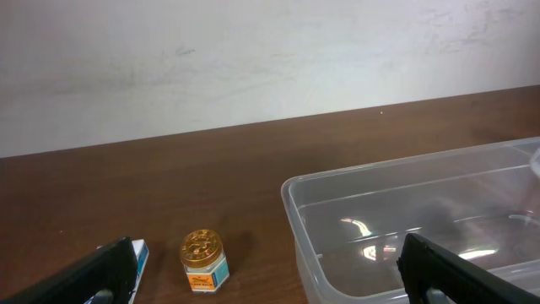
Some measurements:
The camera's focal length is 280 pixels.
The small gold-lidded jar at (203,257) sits 6.8 inches from the gripper's fingertips.
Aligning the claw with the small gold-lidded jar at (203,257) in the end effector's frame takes 2.4 inches left and 4.8 inches down.
